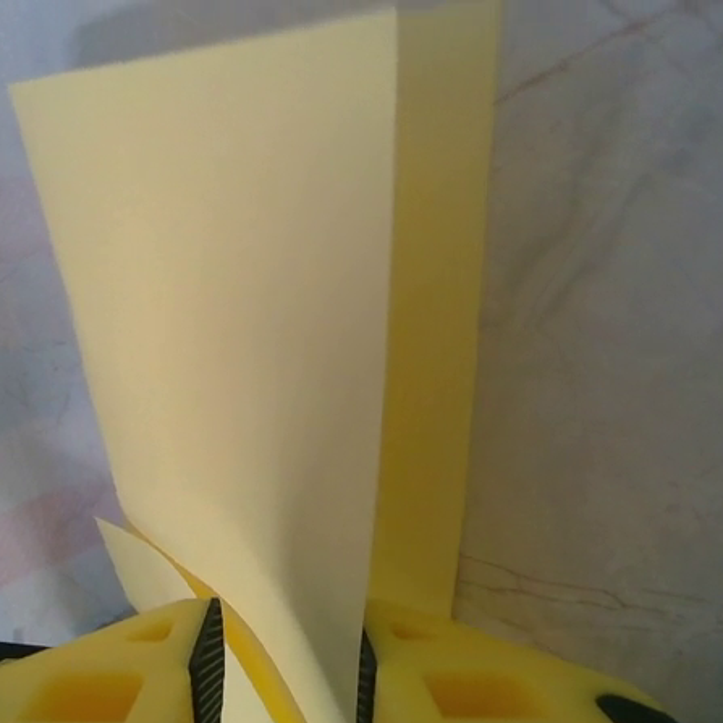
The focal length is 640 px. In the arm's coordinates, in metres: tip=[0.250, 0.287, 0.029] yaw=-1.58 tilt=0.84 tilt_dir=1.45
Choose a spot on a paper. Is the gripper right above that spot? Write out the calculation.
Paper: pixel (215, 181)
Spot straight below the gripper: (339, 591)
Offset right in the image: about -0.027 m
Offset up in the image: about 0.062 m
Image right, in the arm's axes = (cos(yaw), sin(yaw)) = (cos(-1.58), sin(-1.58)) = (-0.009, -1.000)
Image up, in the arm's axes = (-sin(yaw), cos(yaw)) = (1.000, -0.009)
Move = offset right * image right + offset up * image up = -0.027 * (-0.009, -1.000) + 0.062 * (1.000, -0.009) = (0.062, 0.026) m
Target = tip + move = (0.250, 0.287) + (0.062, 0.026) = (0.312, 0.313) m
Distance to move = sqrt(0.062^2 + 0.026^2) = 0.067 m
Lined up (within 0.02 m)? 0.067 >= 0.02, so no
